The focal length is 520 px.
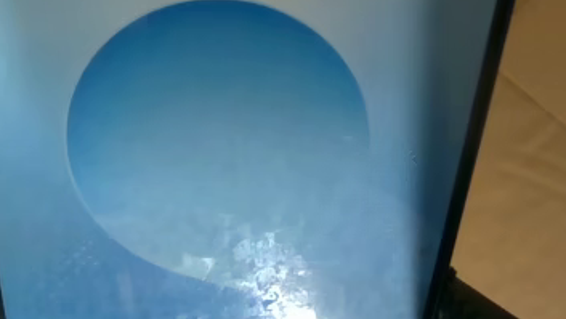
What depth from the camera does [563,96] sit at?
0.79 meters

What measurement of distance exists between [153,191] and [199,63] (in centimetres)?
2.2

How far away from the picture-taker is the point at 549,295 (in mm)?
813

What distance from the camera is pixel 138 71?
7.2 cm

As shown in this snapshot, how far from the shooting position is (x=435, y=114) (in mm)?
81

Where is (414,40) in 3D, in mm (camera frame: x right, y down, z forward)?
(18, -17, 75)

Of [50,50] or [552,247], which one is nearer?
[50,50]

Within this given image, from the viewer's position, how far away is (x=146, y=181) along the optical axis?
0.261ft

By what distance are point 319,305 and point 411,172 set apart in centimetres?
2.8

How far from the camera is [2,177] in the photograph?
76mm

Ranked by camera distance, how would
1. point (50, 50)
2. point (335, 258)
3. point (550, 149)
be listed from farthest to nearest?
point (550, 149) > point (335, 258) > point (50, 50)

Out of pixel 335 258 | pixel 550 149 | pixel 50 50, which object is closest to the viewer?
pixel 50 50

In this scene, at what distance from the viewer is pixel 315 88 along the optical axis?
0.08 m

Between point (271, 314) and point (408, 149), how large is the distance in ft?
0.12

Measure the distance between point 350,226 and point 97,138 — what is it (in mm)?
42

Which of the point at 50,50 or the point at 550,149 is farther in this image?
the point at 550,149

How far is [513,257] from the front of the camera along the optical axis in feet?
2.74

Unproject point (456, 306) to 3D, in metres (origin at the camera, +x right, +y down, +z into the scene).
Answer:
(0.026, 0.022, 0.086)

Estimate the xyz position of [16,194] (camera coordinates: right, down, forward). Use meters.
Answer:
(-0.042, 0.006, 0.078)

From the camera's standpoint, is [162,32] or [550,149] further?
[550,149]

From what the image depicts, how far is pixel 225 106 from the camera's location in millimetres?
76
